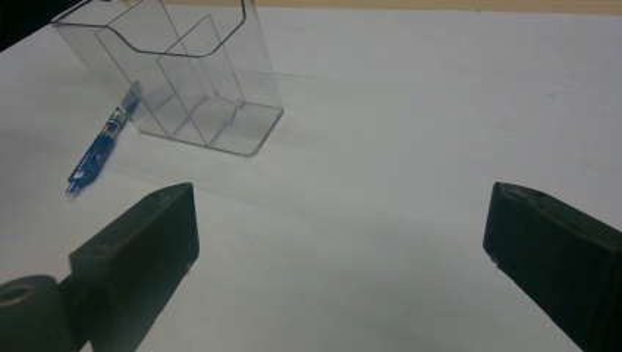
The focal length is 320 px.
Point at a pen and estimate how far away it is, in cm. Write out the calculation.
Pixel: (87, 170)
Edges: (70, 196), (138, 93)
Size in pixels = sqrt((138 - 70)**2 + (196 - 93)**2) = 123 px
Real size ~ 10.0 cm
Depth = focal length * real size / size in pixels = 320 * 10.0 / 123 = 26.0 cm
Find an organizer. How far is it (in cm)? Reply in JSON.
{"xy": [204, 77], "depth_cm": 19.1}
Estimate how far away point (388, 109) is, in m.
0.254
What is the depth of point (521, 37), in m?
0.280
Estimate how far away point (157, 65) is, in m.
0.197
